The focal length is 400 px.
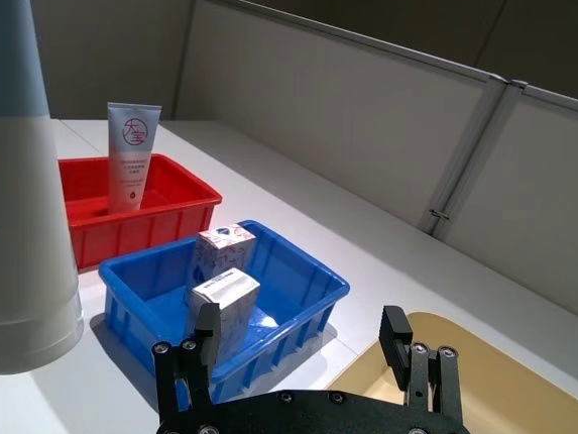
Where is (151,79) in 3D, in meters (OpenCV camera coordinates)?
(-0.454, -0.456, 1.288)

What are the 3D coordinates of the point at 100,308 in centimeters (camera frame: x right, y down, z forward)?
(-21.4, 10.4, 44.3)

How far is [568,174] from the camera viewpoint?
71.7cm

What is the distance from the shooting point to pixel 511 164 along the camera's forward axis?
768 mm

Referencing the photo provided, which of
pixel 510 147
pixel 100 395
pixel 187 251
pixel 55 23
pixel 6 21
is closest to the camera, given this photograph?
pixel 6 21

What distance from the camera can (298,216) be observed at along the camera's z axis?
0.789 m

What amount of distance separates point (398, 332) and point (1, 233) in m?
0.171

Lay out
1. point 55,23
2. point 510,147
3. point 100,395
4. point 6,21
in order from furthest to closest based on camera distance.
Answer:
point 55,23 > point 510,147 > point 100,395 > point 6,21

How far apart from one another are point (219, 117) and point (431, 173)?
2.220 feet

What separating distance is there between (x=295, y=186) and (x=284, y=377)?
52.3 centimetres

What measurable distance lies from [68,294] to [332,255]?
539mm

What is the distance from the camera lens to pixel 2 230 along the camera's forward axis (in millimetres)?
164

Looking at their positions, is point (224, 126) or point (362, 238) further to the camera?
point (224, 126)

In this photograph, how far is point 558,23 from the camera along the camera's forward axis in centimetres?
287.8

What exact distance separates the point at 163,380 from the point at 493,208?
2.666ft

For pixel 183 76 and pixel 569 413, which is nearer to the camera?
pixel 569 413

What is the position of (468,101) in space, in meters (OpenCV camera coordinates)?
(0.354, -0.229, 0.786)

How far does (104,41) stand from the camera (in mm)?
1127

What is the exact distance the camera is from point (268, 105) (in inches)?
42.87

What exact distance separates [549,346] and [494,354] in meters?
0.278

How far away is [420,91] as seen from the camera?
0.836 metres

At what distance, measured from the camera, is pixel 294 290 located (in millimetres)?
548

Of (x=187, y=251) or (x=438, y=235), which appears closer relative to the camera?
(x=187, y=251)
